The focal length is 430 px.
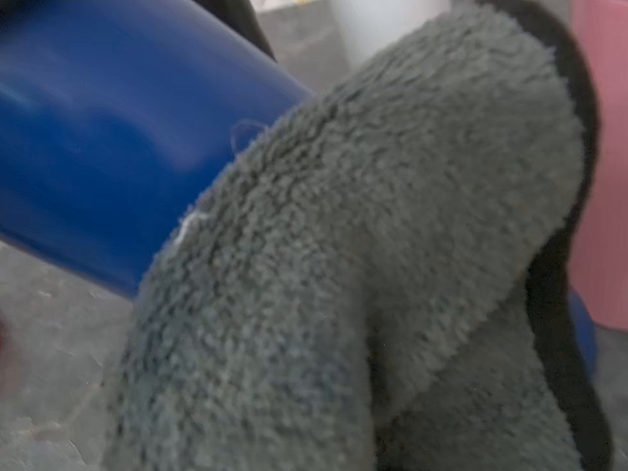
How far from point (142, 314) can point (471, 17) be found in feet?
0.22

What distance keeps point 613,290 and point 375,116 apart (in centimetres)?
22.7

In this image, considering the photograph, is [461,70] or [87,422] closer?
[461,70]

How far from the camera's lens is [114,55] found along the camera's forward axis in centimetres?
6.9

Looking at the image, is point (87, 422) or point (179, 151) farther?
point (87, 422)

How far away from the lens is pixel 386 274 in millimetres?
67

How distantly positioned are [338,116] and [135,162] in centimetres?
3.6

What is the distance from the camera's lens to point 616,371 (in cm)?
26.1

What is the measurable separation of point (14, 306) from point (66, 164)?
0.50 m

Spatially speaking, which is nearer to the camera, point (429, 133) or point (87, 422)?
point (429, 133)

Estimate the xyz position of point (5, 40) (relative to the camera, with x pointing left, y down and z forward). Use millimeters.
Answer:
(47, -28, 59)

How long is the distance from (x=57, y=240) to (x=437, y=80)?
71 millimetres

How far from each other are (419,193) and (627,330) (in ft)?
0.84

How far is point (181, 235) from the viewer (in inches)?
2.43

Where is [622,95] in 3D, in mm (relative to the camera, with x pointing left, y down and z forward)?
(-104, -45, 167)

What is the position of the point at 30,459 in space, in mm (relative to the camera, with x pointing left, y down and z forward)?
(238, 175, 340)

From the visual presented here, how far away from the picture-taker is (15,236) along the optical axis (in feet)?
0.25

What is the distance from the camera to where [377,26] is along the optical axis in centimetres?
24.0

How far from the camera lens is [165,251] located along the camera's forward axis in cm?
6.2

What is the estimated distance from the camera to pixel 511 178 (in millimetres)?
72

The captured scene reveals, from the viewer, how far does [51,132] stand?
0.07 meters
